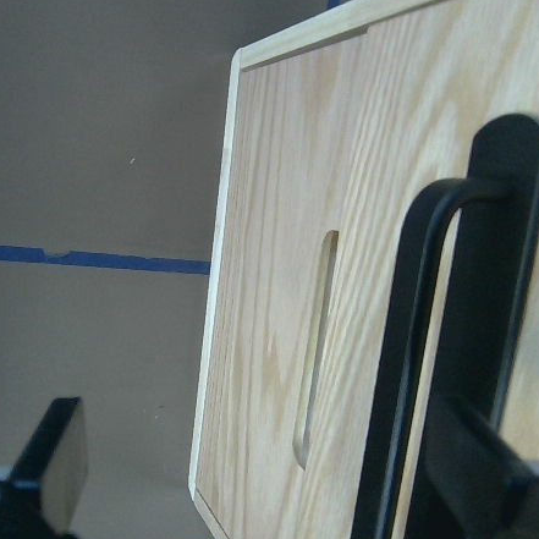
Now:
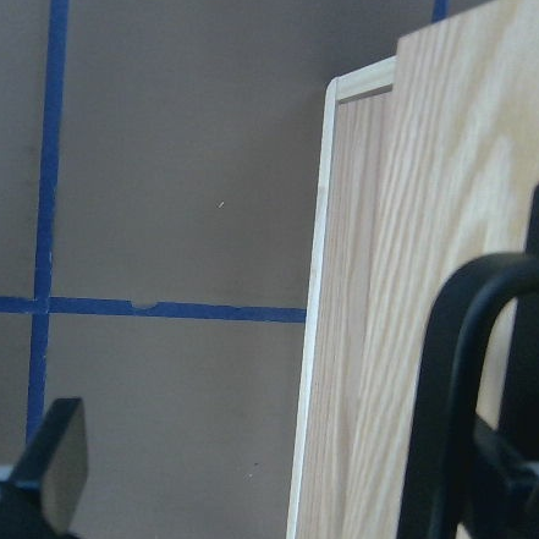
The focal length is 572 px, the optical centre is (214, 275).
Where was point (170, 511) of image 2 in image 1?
hidden
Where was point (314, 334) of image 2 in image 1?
[216, 284]
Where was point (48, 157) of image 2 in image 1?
out of view
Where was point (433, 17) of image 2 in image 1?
[327, 5]
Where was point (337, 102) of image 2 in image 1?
[241, 70]
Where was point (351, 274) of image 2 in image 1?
[248, 226]
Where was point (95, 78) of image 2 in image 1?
[10, 32]
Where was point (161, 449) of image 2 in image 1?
[72, 391]
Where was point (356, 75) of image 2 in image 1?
[256, 45]
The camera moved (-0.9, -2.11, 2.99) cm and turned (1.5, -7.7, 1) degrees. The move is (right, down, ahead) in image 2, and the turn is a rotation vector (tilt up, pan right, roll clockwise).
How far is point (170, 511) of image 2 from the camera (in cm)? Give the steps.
Match in image 1: hidden, so can't triangulate
Depth by eye ~ 38.2 cm
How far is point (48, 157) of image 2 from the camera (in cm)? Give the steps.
Match in image 1: out of view, so can't triangulate
Depth by eye ~ 32.6 cm
